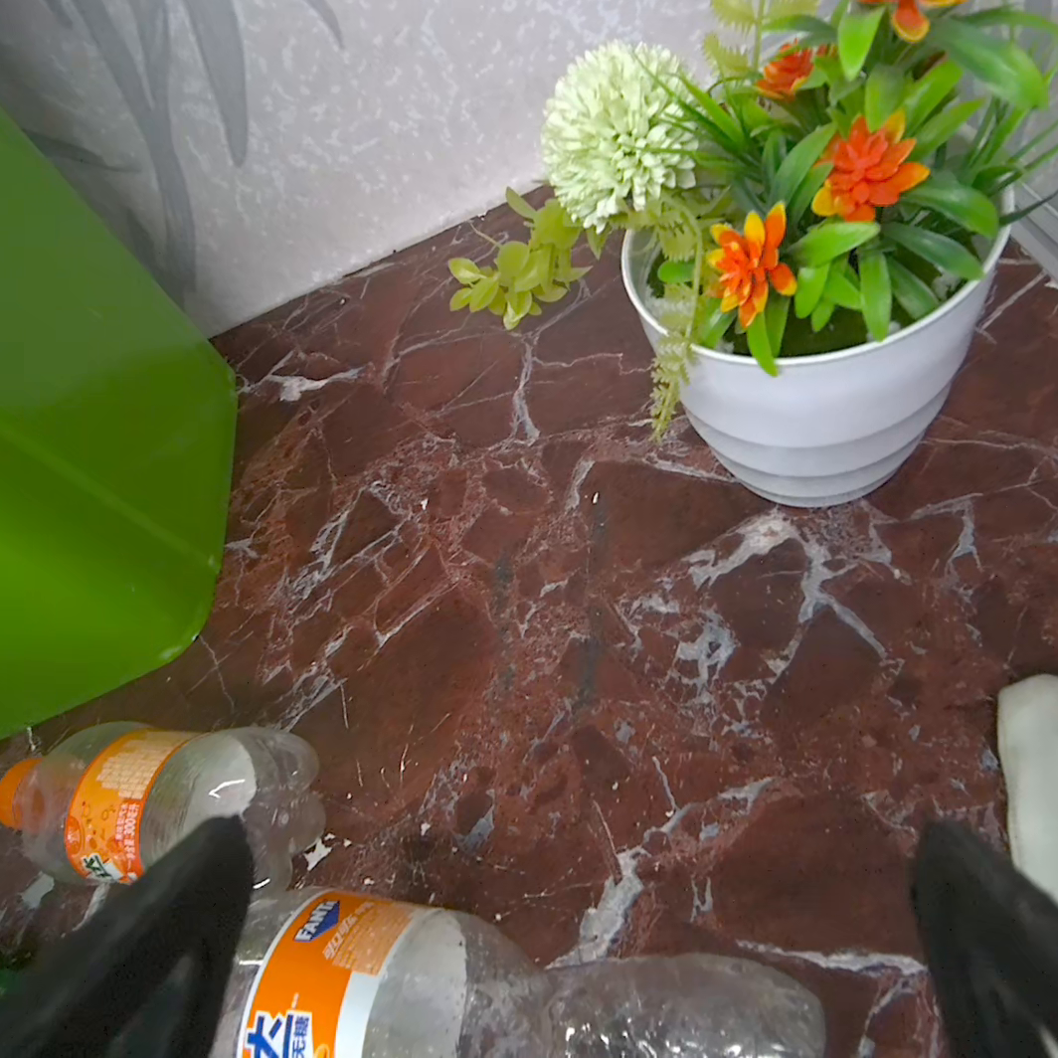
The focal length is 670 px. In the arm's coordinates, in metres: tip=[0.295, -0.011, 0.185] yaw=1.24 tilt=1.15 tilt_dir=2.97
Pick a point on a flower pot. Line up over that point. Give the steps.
Flower pot: at (811, 434)
Going straight down, the gripper lands at: (739, 944)
Gap right in the picture ~ 0.058 m
Gap up in the picture ~ 0.134 m
Picture right, in the arm's axes = (cos(yaw), sin(yaw)) = (cos(1.24), sin(1.24)) = (0.325, 0.946)
Picture up, in the arm's axes = (-sin(yaw), cos(yaw)) = (-0.946, 0.325)
Move = gap right * picture right + gap up * picture up = 0.058 * (0.325, 0.946) + 0.134 * (-0.946, 0.325) = (-0.108, 0.098) m
New position = tip + move = (0.295, -0.011) + (-0.108, 0.098) = (0.187, 0.087) m
Length of the move = sqrt((-0.108)**2 + 0.098**2) = 0.146 m
Lined up before the move (within 0.02 m)? 0.146 >= 0.02, so no
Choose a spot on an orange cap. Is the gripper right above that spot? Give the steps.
Orange cap: at (10, 787)
Going straight down, the gripper lands at: (739, 944)
Gap right in the picture ~ -0.312 m
Gap up in the picture ~ 0.062 m
Picture right, in the arm's axes = (cos(yaw), sin(yaw)) = (cos(1.24), sin(1.24)) = (0.325, 0.946)
Picture up, in the arm's axes = (-sin(yaw), cos(yaw)) = (-0.946, 0.325)
Move = gap right * picture right + gap up * picture up = -0.312 * (0.325, 0.946) + 0.062 * (-0.946, 0.325) = (-0.160, -0.275) m
New position = tip + move = (0.295, -0.011) + (-0.160, -0.275) = (0.135, -0.286) m
Length of the move = sqrt((-0.160)**2 + (-0.275)**2) = 0.318 m
Lined up (within 0.02 m)? 0.318 >= 0.02, so no
